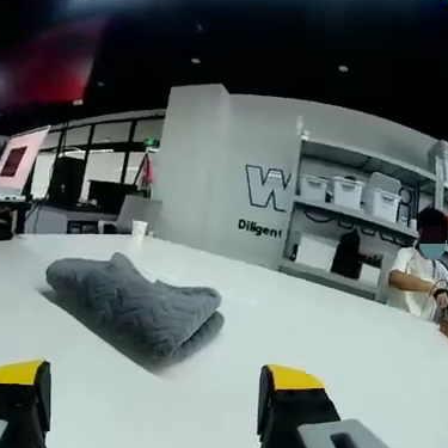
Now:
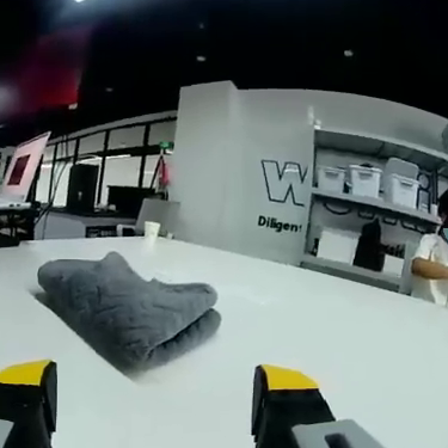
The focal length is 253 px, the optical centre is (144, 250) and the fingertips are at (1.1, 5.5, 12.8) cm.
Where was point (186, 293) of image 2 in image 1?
[195, 296]
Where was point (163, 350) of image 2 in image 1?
[182, 349]
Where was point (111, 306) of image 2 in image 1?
[134, 308]
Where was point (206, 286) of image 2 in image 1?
[211, 289]
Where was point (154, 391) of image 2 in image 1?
[166, 390]
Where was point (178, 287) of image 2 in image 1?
[186, 290]
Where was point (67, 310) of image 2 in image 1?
[83, 310]
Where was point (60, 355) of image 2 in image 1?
[74, 355]
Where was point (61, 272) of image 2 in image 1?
[74, 272]
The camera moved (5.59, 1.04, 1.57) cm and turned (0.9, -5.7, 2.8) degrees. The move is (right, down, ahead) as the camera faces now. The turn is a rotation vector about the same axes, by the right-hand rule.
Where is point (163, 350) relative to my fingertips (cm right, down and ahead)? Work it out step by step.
Match in image 1: (182, 349)
Lens distortion: small
Corrected for the turn = (182, 349) rotated by (-0.9, 5.7, -2.8) degrees = (214, 353)
Parallax in x = 214 − 163 = 51 px
Pixels from centre = 214 − 144 = 70 px
Depth = (focal length × move right − pixels from centre × move ahead) / parallax = (253 × 5.59 − 70 × 1.57) / 51 = (1414.27 − 109.9) / 51 = 1304.37 / 51 = 25.6 cm
Right of the camera ≈ 2.0 cm
Down from the camera ≈ 10.6 cm
From the fingertips = (right, down, depth) − fingertips = (2.0, 10.6, 25.6) − (1.1, 5.5, 12.8) = (0.9, 5.1, 12.8) cm
Would closing now pinch that exact spot? no
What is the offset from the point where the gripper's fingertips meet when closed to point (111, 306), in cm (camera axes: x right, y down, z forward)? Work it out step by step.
Match in image 1: (134, 308)
Lens distortion: small
Corrected for the turn = (134, 308) rotated by (-0.9, 5.7, -2.8) degrees = (162, 312)
Parallax in x = 162 − 111 = 51 px
Pixels from centre = 162 − 144 = 18 px
Depth = (focal length × move right − pixels from centre × move ahead) / parallax = (253 × 5.59 − 18 × 1.57) / 51 = (1414.27 − 28.26) / 51 = 1386.01 / 51 = 27.2 cm
Right of the camera = (x − centre x) × depth / focal length = (111 − 144) × 27.2 / 253 = -3.5 cm
Down from the camera = (y − centre y) × depth / focal length = (306 − 250) × 27.2 / 253 = 6.0 cm
From the fingertips = (right, down, depth) − fingertips = (-3.5, 6.0, 27.2) − (1.1, 5.5, 12.8) = (-4.6, 0.5, 14.4) cm
Would closing now pinch that exact spot? no
